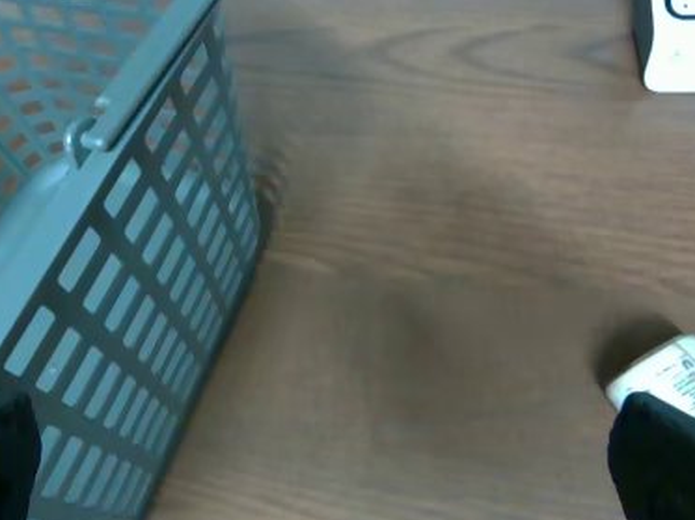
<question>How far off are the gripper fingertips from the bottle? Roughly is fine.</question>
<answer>The bottle lies roughly 0.33 meters from the fingertips.</answer>
